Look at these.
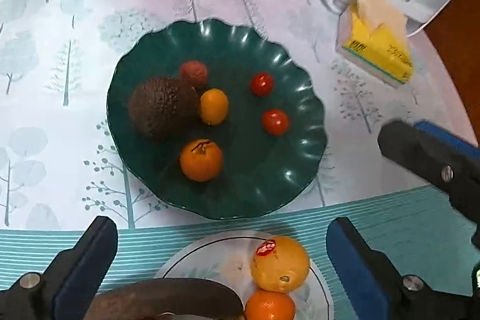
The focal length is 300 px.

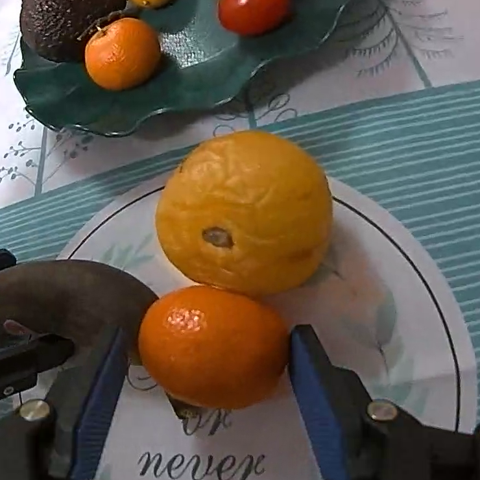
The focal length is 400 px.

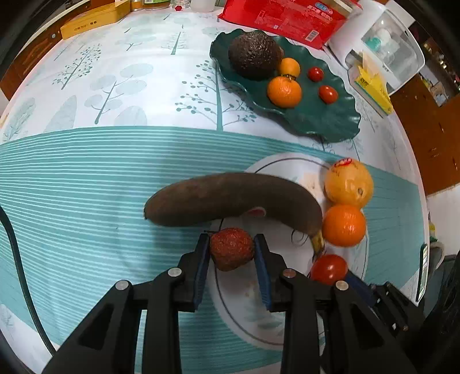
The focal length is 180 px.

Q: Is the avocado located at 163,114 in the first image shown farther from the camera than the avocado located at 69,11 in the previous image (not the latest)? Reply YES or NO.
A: YES.
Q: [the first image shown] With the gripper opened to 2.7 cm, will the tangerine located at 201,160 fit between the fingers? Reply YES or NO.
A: NO.
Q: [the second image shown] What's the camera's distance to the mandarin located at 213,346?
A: Approximately 10.6 cm.
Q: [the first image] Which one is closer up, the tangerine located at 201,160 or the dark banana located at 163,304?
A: The dark banana.
